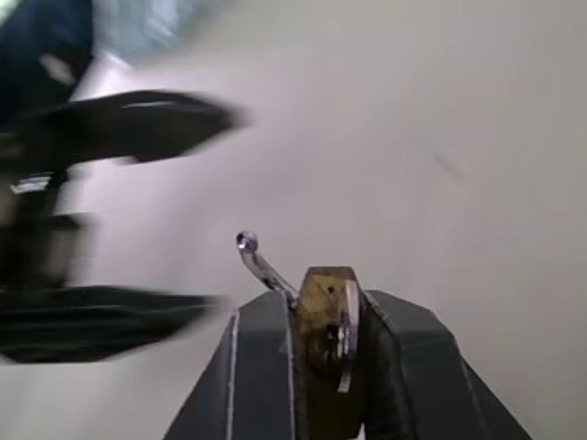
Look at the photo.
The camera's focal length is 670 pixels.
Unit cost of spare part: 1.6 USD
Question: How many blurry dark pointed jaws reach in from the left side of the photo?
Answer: Two

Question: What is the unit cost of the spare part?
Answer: 1.6 USD

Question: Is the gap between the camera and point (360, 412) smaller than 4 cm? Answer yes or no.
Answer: no

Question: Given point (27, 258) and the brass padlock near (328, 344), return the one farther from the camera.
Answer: Point (27, 258), it's more distant.

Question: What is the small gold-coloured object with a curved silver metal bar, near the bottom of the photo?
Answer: It looks like a brass padlock

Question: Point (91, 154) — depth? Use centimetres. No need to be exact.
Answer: The camera is 24 cm from point (91, 154).

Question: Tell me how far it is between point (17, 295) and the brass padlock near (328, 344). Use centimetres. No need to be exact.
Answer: Just about 14 cm.

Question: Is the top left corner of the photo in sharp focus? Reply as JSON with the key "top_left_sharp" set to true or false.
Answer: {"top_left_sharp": false}

